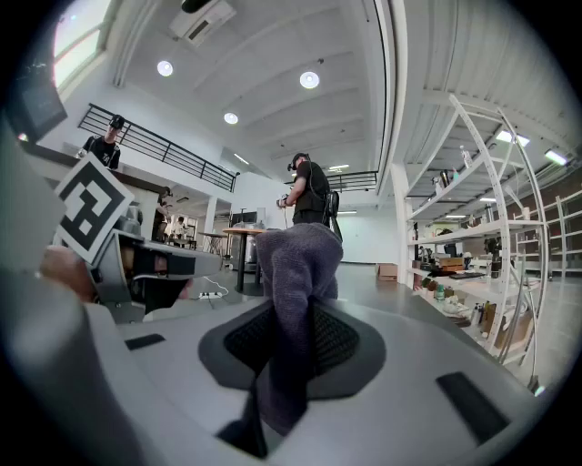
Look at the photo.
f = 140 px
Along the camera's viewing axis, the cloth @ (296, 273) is 89 millimeters out.
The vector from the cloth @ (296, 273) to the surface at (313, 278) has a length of 16 millimeters.
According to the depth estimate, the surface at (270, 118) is 4596 millimeters from the camera.
